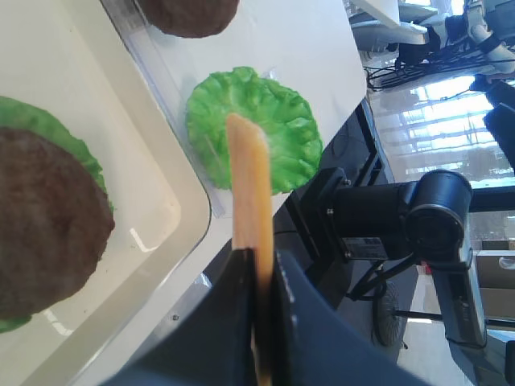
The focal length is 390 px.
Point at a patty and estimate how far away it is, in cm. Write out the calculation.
Position in the image: (56, 216)
Opposite edges: (57, 145), (57, 301)
Span in pixels = 301 − 145 = 156 px
Actual span ≈ 7.8 cm
Depth = focal length × actual span ÷ span in pixels = 390 × 7.8 ÷ 156 = 19.5 cm
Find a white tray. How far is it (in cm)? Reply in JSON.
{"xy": [79, 75], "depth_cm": 26.3}
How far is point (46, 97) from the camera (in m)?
0.245
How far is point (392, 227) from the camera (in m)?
0.468
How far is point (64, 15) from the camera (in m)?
0.258
